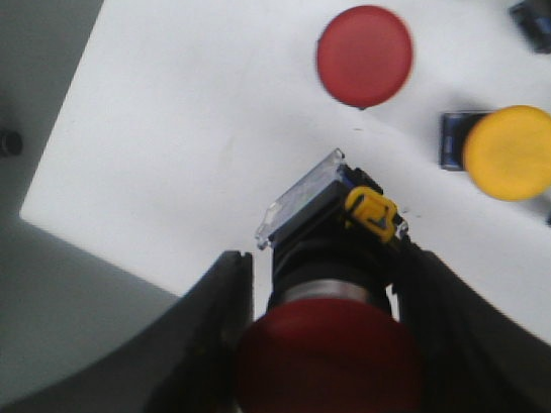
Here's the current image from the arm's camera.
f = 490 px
- Numbering the items starting from the image's left edge, which gets number 1, the red button seen at (x=365, y=52) or the yellow button seen at (x=516, y=150)?
- The red button.
- Explaining to a person looking back at the camera: is the yellow button seen at (x=516, y=150) on their left or right relative to the red button seen at (x=365, y=52)?
- Left.
- If your eyes travel down the frame, which of the red button seen at (x=365, y=52) or the yellow button seen at (x=516, y=150) is the final one they meet?
- The yellow button.
